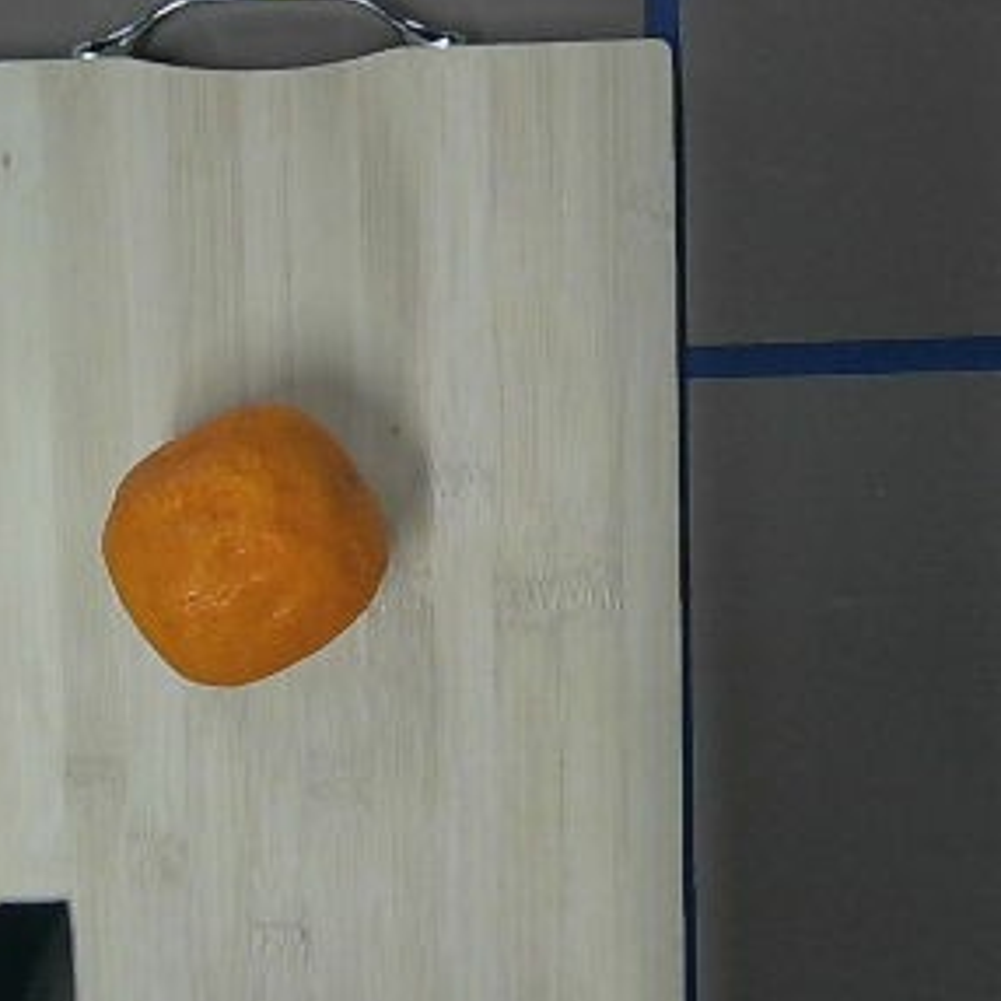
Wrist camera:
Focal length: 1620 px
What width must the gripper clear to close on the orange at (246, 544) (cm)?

7.3

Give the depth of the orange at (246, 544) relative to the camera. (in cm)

42.3

